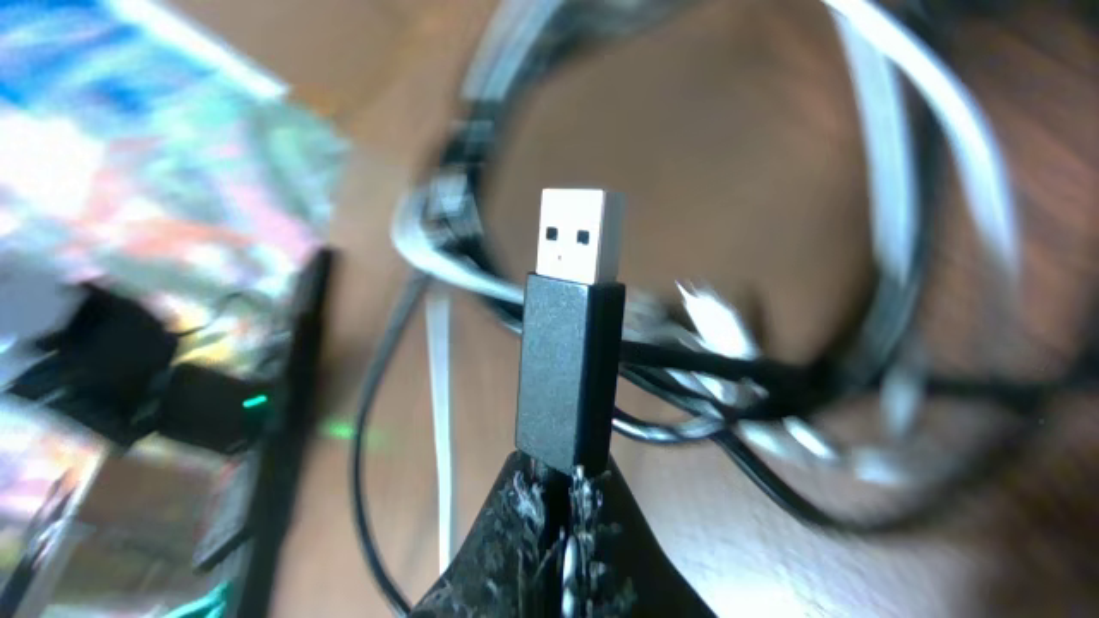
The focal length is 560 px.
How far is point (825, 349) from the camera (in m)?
0.150
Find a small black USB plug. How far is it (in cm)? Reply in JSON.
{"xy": [574, 302], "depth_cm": 8.2}
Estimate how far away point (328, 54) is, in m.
0.776
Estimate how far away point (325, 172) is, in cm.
92.3
